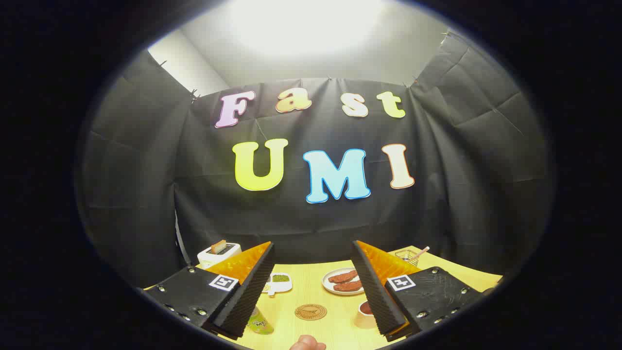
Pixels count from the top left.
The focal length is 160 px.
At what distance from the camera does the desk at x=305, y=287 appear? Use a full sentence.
The scene depth at the desk at x=305, y=287 is 44.1 centimetres.
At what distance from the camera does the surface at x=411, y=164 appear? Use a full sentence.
The scene depth at the surface at x=411, y=164 is 87.9 centimetres.
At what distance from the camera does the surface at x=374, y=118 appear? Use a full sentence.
The scene depth at the surface at x=374, y=118 is 92.4 centimetres.
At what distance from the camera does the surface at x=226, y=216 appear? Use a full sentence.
The scene depth at the surface at x=226, y=216 is 74.7 centimetres.
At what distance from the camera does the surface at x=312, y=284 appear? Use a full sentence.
The scene depth at the surface at x=312, y=284 is 46.2 centimetres.
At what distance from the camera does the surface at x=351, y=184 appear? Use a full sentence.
The scene depth at the surface at x=351, y=184 is 82.0 centimetres.
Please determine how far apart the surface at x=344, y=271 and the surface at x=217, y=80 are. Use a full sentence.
The surface at x=344, y=271 and the surface at x=217, y=80 are 284.0 centimetres apart.
